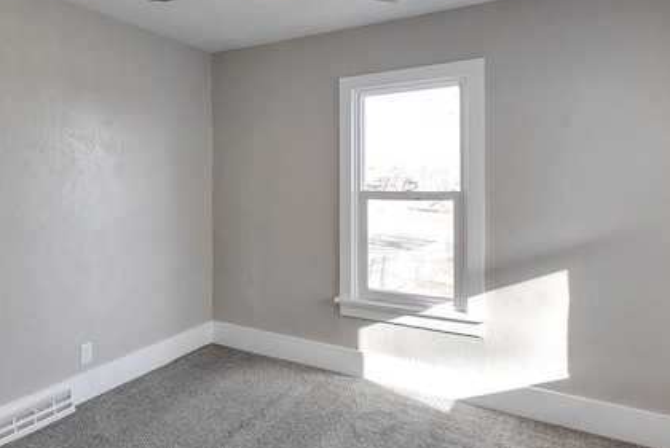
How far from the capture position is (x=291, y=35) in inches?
130

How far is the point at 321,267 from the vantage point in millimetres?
3440

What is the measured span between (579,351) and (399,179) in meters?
1.41

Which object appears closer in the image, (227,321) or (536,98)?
(536,98)

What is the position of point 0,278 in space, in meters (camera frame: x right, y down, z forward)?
(-1.79, 0.29, 2.27)

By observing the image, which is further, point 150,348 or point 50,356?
point 150,348

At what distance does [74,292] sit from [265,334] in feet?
4.90

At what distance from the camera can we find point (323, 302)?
3453 millimetres

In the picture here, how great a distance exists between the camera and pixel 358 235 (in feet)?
10.9

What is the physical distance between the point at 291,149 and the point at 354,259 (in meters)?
0.96

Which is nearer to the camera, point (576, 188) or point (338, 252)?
point (576, 188)

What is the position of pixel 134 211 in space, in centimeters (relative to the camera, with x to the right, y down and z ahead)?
(-141, -9, 307)

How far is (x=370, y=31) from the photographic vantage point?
3.13 metres

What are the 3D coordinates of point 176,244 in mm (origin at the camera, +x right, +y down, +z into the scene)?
(-1242, 158, 3455)

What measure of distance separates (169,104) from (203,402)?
2096 millimetres

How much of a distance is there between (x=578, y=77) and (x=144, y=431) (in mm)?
3068

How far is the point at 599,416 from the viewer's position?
2752 mm

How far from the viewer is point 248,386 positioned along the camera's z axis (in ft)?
10.2

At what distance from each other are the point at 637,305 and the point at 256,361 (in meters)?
2.43

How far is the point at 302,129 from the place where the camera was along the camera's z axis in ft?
11.2

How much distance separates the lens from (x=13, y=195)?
7.54 ft
